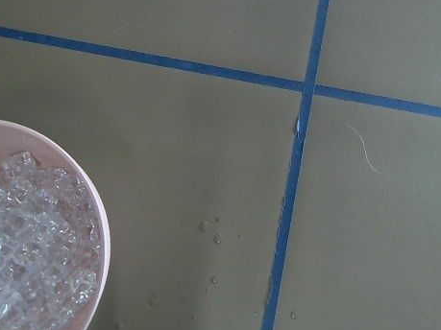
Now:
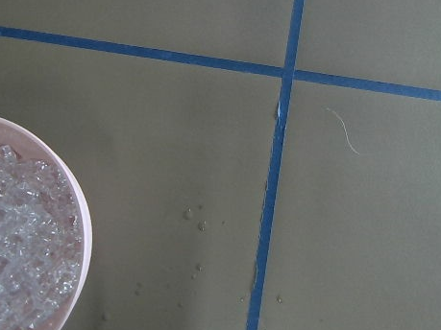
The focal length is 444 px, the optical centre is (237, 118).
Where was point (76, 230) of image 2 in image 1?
[93, 240]
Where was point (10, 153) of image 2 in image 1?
[29, 160]
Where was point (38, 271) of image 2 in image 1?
[55, 279]
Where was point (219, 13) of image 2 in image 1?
[241, 26]
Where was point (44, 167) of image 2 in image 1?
[63, 175]
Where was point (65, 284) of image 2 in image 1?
[82, 293]
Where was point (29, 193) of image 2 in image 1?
[47, 200]
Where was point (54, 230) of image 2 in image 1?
[71, 239]
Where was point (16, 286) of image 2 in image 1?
[33, 294]
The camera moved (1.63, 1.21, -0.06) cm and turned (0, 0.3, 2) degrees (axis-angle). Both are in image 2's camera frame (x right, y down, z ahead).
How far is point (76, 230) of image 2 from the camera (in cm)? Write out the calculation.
Same point in image 1: (93, 240)
Lens distortion: small
Without the rotation = (93, 240) rotated by (0, -0.3, -2) degrees = (95, 245)
Shift in x = 95 - 76 = 19 px
Pixels from centre = 95 - 237 = -142 px
Depth = (focal length · move right - pixels from centre · move ahead) / shift = (444 · 1.63 - (-142) · (-0.06)) / 19 = (723.72 - 8.52) / 19 = 715.2 / 19 = 37.6 cm
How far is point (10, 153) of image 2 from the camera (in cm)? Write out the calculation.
Same point in image 1: (29, 160)
Lens distortion: small
Without the rotation = (29, 160) rotated by (0, -0.3, -2) degrees = (28, 167)
Shift in x = 28 - 10 = 18 px
Pixels from centre = 28 - 237 = -209 px
Depth = (focal length · move right - pixels from centre · move ahead) / shift = (444 · 1.63 - (-209) · (-0.06)) / 18 = (723.72 - 12.54) / 18 = 711.18 / 18 = 39.5 cm
